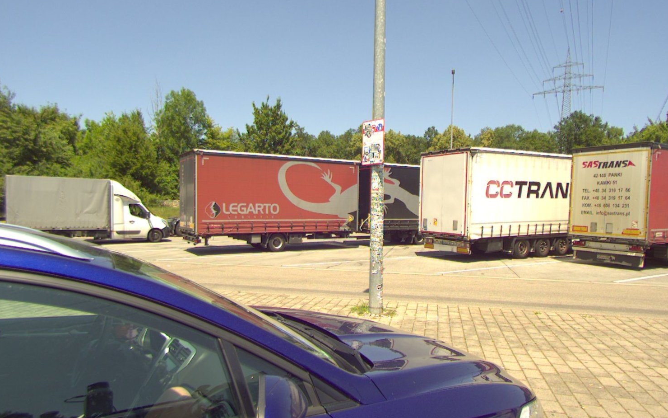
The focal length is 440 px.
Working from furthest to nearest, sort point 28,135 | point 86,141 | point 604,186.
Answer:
point 86,141 > point 28,135 > point 604,186

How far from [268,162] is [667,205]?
14497 millimetres

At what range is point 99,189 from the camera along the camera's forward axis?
21.6 metres

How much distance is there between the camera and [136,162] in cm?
3579

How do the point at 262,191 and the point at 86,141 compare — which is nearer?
the point at 262,191

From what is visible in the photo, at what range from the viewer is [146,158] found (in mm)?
36629

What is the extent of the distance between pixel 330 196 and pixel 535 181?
8.59m

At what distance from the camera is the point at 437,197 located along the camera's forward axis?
1719cm

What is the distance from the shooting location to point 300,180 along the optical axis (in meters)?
19.6

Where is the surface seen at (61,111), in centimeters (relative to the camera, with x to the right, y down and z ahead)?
(-3017, -1038, 4854)

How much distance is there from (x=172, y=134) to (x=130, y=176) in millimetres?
5842

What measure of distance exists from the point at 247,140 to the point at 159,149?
9259 mm

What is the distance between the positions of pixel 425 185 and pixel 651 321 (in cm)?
1171

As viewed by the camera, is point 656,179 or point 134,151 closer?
point 656,179

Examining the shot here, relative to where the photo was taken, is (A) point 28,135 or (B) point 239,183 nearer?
(B) point 239,183

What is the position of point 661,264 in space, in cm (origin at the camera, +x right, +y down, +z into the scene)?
(1132, 184, 1576)

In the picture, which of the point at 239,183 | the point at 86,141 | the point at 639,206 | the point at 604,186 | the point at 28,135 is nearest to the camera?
the point at 639,206

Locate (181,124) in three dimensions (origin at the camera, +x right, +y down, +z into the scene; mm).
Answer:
(-13861, -7292, 40012)

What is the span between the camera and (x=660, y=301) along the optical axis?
870cm

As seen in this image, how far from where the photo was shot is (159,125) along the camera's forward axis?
4551cm

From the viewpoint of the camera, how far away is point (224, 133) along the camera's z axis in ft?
141

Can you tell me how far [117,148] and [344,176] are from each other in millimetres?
24194

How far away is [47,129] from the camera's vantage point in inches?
1534
